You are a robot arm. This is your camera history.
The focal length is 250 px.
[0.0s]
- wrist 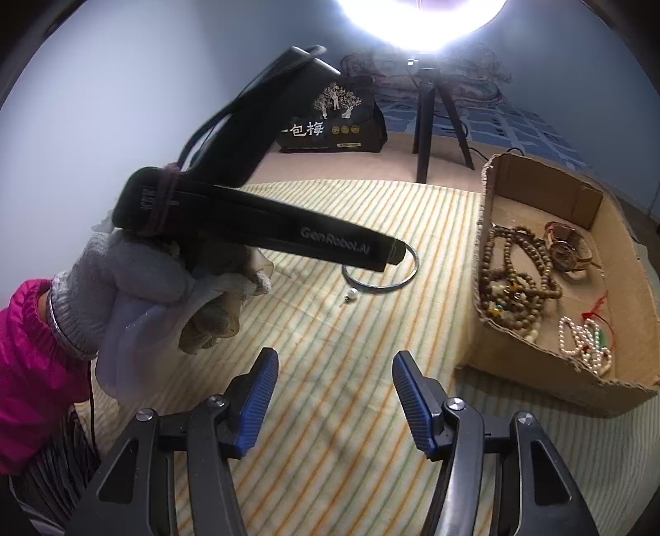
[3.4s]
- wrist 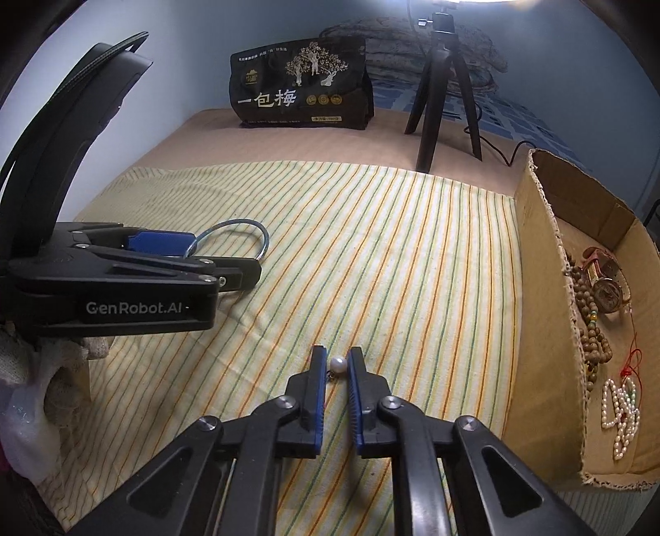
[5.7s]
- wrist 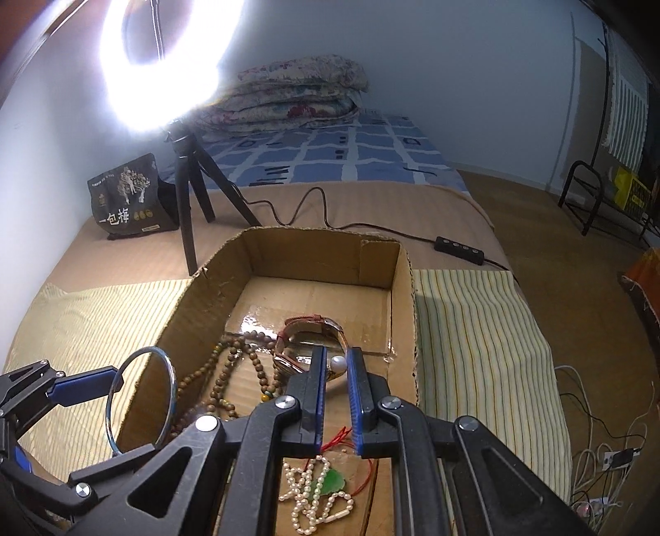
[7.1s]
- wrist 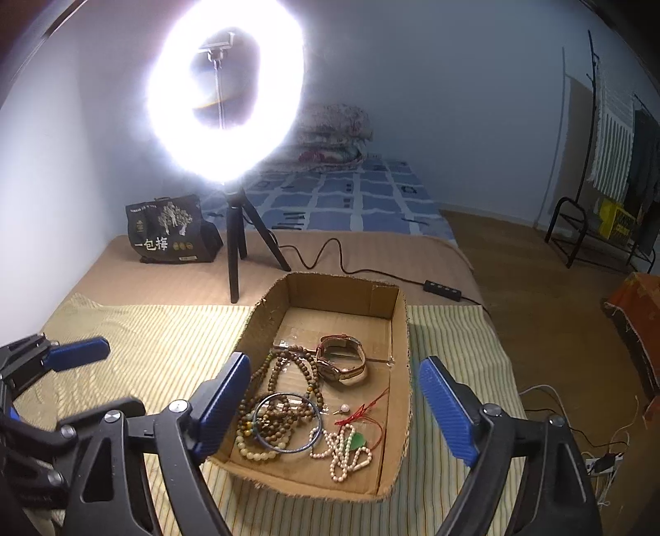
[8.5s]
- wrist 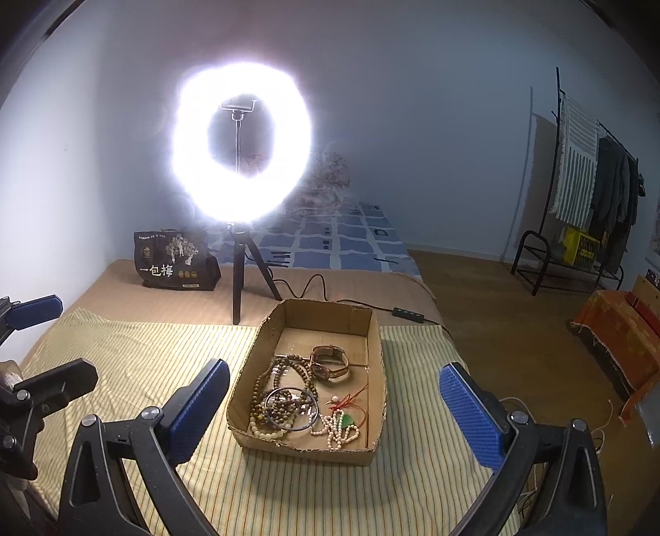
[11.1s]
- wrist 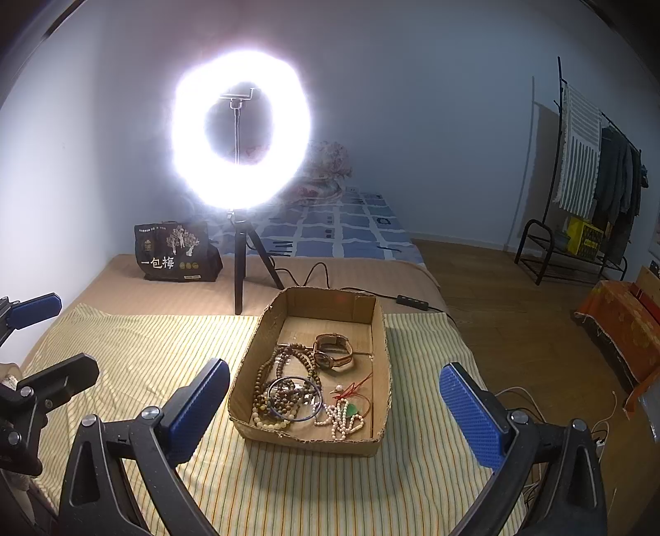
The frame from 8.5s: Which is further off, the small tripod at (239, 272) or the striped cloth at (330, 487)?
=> The small tripod.
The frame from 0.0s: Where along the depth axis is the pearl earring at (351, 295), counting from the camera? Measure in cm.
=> 20.7 cm.
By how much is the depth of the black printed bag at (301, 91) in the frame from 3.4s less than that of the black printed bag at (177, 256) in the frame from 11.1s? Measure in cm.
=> 23.2 cm.
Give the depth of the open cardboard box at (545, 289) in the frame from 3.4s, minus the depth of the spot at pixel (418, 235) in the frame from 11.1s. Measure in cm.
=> -173.0 cm.
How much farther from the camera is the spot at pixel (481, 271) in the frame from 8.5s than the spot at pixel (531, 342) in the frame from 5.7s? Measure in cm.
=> 143.9 cm.
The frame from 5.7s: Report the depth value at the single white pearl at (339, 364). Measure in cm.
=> 18.0 cm.
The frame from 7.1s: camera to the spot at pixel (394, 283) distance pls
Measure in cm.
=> 43.9 cm.
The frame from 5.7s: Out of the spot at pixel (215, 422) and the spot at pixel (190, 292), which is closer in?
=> The spot at pixel (215, 422).
